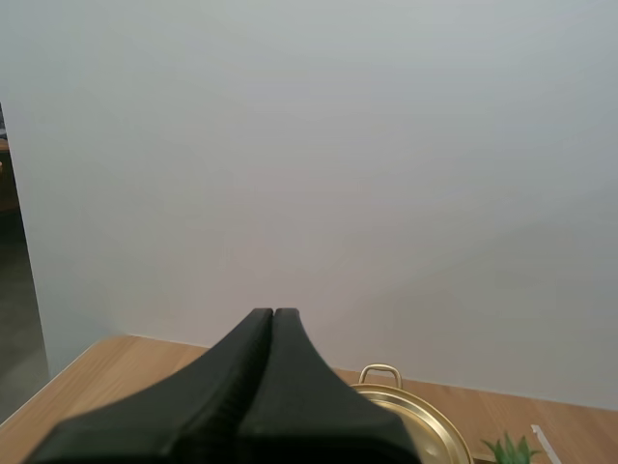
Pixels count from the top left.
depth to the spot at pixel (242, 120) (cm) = 48.1
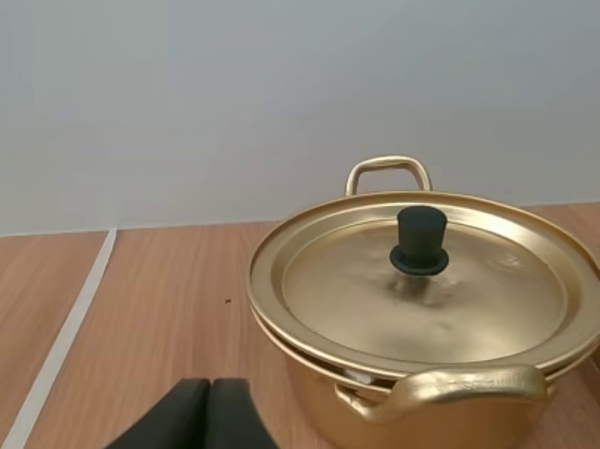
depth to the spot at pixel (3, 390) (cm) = 32.4
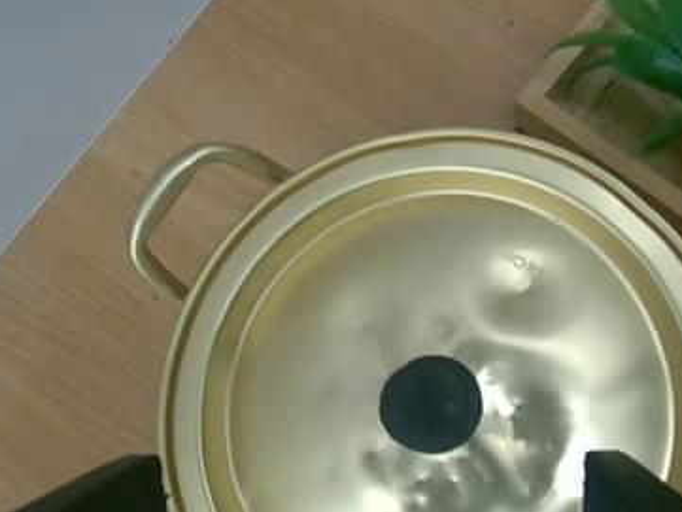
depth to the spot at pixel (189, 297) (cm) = 23.2
